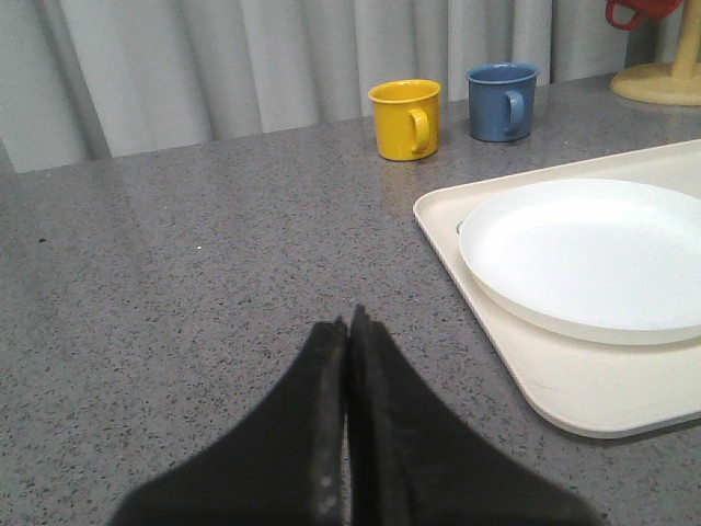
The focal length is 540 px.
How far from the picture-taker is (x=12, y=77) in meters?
0.646

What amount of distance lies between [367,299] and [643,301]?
6.85 inches

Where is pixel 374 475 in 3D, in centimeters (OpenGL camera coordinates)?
(0.3, -3.3, -7.6)

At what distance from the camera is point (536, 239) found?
412 millimetres

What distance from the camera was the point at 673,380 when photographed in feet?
0.921

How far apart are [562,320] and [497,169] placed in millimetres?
260

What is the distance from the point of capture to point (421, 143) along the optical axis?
0.560 metres

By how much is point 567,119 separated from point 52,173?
0.635 m

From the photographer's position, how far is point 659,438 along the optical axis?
0.834ft

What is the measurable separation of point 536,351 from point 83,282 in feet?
1.159

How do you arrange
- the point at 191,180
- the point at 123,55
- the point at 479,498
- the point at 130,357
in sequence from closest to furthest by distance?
the point at 479,498 < the point at 130,357 < the point at 191,180 < the point at 123,55

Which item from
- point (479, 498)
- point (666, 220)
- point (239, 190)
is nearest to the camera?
point (479, 498)

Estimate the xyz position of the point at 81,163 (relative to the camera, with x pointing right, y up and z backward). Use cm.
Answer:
(-35.1, 9.7, -70.5)

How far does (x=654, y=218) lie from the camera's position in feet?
1.342

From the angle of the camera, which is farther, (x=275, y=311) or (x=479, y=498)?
(x=275, y=311)

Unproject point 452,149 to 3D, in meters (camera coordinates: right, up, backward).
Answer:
(0.112, 0.099, -0.595)

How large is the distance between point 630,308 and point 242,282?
268 millimetres

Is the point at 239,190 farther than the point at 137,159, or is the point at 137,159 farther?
the point at 137,159

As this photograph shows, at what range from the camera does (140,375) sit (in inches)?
13.24

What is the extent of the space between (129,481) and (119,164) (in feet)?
1.638

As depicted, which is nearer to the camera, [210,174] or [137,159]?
[210,174]

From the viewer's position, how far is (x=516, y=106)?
0.560 meters

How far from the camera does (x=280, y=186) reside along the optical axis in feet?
1.851
